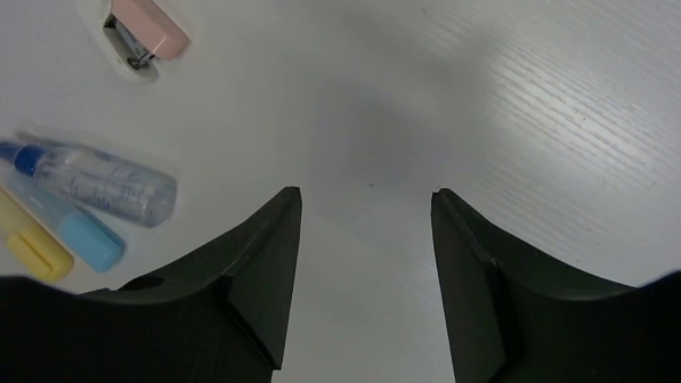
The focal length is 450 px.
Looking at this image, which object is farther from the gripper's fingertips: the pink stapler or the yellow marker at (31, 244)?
yellow marker

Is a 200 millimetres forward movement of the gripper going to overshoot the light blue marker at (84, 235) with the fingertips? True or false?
True.

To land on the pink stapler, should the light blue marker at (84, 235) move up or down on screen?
up

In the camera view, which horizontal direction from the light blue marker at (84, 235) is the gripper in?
right

